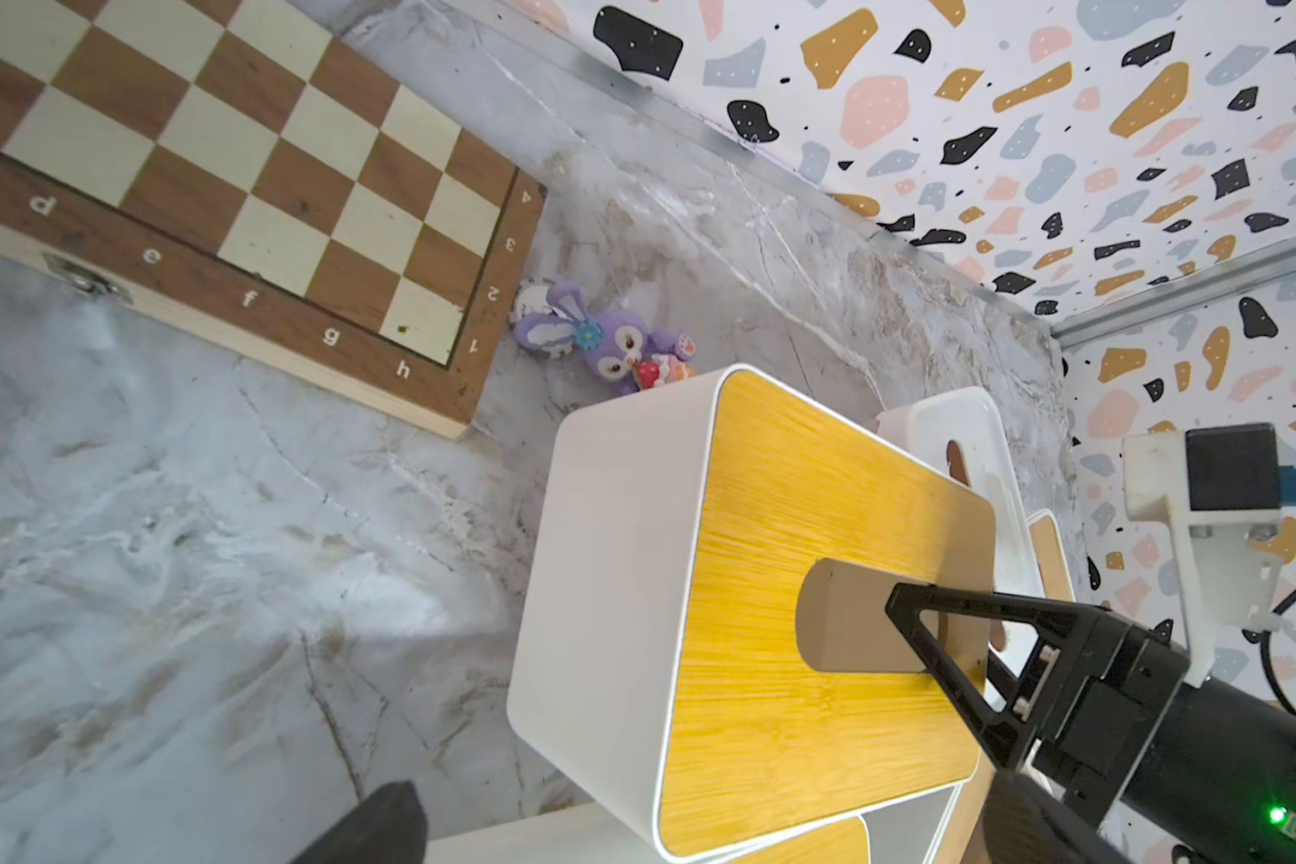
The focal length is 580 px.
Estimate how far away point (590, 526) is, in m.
0.199
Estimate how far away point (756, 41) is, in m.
0.365
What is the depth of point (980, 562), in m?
0.285
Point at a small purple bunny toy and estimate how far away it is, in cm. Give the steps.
Location: (634, 356)
Edges: (589, 369), (618, 308)
Apparent size = sqrt((618 - 589)**2 + (369 - 308)**2) = 68 px
Real size ~ 3.2 cm
Depth = focal length * real size / apparent size = 580 * 3.2 / 68 = 27.3 cm
